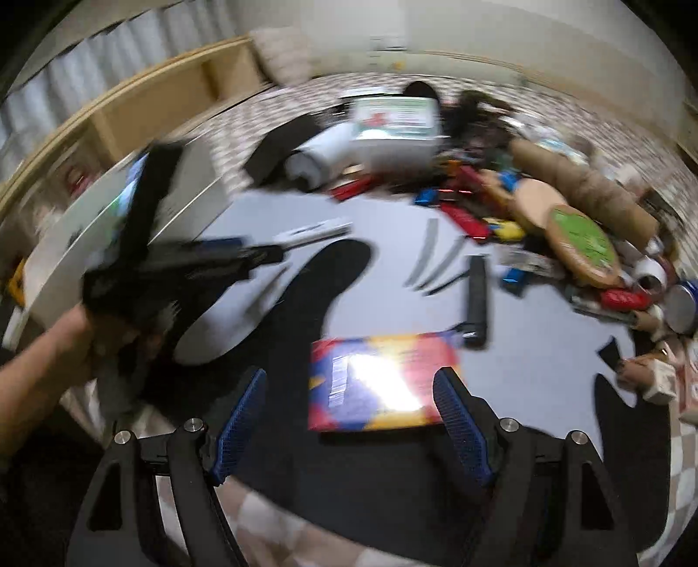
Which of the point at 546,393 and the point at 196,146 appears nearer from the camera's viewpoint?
the point at 546,393

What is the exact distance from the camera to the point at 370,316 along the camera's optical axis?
0.20 m

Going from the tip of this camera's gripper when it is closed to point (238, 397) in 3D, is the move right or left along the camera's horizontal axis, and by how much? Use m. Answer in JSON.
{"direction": "left", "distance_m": 0.041}

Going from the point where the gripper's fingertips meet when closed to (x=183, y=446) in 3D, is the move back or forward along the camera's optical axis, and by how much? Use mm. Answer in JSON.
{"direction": "back", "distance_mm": 72}

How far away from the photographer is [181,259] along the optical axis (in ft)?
0.44

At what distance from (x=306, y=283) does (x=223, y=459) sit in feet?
0.58

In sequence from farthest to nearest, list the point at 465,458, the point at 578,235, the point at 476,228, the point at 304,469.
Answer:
the point at 476,228
the point at 578,235
the point at 304,469
the point at 465,458

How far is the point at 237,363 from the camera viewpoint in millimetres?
187

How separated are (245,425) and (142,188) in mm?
141

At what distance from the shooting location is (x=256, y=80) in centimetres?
80.4

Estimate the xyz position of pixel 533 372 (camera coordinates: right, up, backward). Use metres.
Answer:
(0.125, -0.050, -0.149)

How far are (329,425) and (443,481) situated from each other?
0.245 feet

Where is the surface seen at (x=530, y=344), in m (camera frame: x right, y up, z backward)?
(0.129, -0.032, -0.162)

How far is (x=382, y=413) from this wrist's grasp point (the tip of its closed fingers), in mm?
32

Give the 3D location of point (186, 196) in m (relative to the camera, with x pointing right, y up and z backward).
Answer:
(-0.206, 0.129, -0.274)

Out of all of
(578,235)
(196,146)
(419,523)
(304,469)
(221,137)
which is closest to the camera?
(419,523)

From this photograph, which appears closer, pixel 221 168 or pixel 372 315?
pixel 372 315

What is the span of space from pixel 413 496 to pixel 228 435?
11.2 cm

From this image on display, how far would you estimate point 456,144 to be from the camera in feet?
1.02

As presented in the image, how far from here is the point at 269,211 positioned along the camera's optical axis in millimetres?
310

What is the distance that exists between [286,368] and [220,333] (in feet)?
0.24

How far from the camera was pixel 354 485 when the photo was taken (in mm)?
128

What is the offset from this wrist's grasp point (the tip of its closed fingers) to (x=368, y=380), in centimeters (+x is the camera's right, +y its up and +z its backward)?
(0.9, -0.9, -2.1)

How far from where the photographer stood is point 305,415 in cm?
15.8

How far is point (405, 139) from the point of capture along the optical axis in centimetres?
25.0

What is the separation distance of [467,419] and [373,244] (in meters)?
0.19
